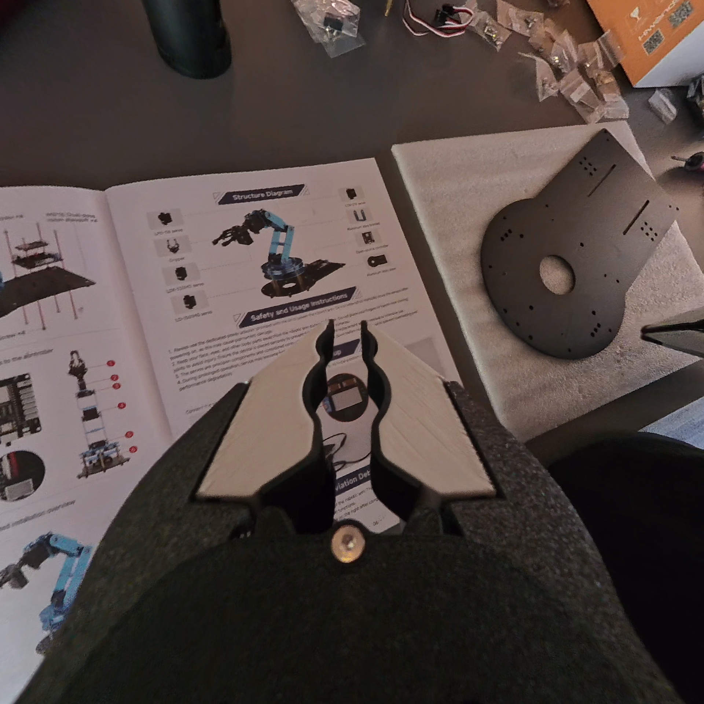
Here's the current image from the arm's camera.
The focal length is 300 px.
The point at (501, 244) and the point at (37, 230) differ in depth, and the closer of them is the point at (37, 230).
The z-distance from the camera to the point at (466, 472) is sixty-eight millimetres.
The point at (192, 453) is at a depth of seventy-two millimetres.
